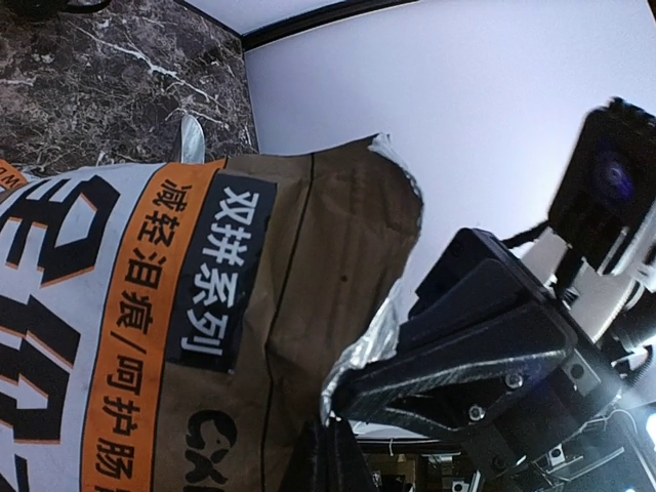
The 3D distance between the spot at pixel (502, 310) and the spot at pixel (76, 75) comes to 42.8 cm.
Depth-wise, of the spot at pixel (502, 310) and the spot at pixel (188, 109), the nearer is the spot at pixel (502, 310).
As the crow flies, the spot at pixel (571, 45) to the spot at pixel (188, 109) is 74.7 cm.
Seen from the camera, the spot at pixel (571, 45) lies at a depth of 51.1 cm.
As the crow flies, the spot at pixel (599, 291) to the spot at pixel (338, 125) is 64.8 cm.
Relative to the camera, the spot at pixel (599, 291) sits at a depth of 11.5 cm.
